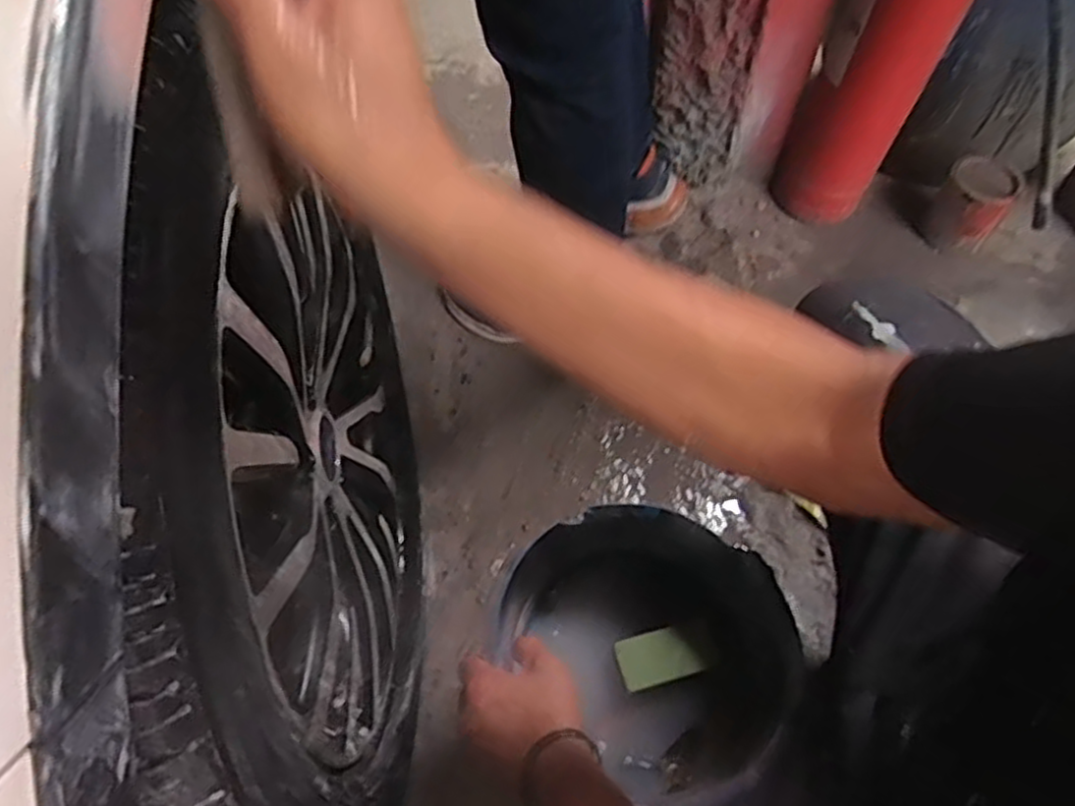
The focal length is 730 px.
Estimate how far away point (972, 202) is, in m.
1.023
